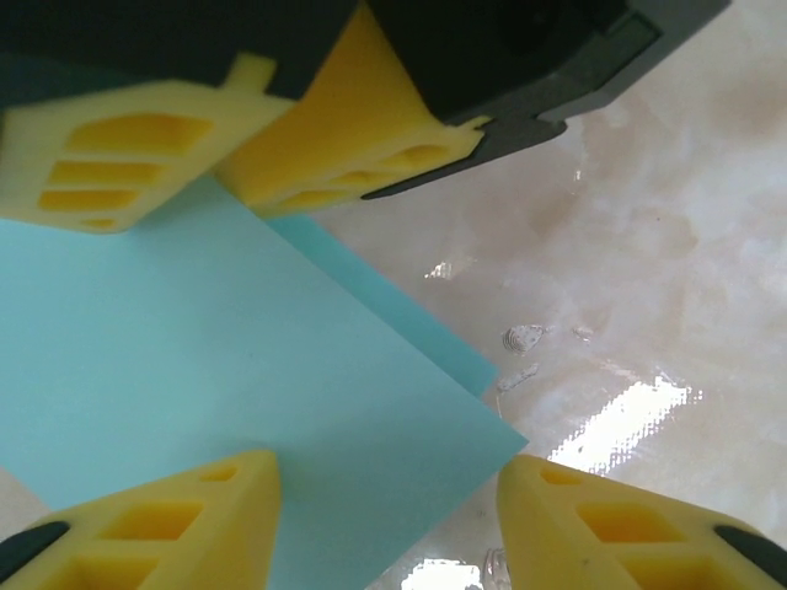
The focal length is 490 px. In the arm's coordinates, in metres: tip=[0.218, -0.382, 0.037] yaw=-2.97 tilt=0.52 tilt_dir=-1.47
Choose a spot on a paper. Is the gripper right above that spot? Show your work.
Paper: pixel (167, 347)
Spot straight below the gripper: (389, 475)
Error right in the image ≈ -0.045 m
Error up in the image ≈ 0.024 m
Image right, in the arm's axes = (cos(yaw), sin(yaw)) = (cos(-2.97), sin(-2.97)) = (-0.985, -0.171)
Image up, in the arm's axes = (-sin(yaw), cos(yaw)) = (0.171, -0.985)
Move = error right × image right + error up × image up = -0.045 × (-0.985, -0.171) + 0.024 × (0.171, -0.985) = (0.048, -0.016) m
New position = tip + move = (0.218, -0.382) + (0.048, -0.016) = (0.266, -0.398) m
Distance to move = √(0.048² + (-0.016)²) = 0.051 m
Lined up (within 0.02 m)? 0.051 ≥ 0.02, so no
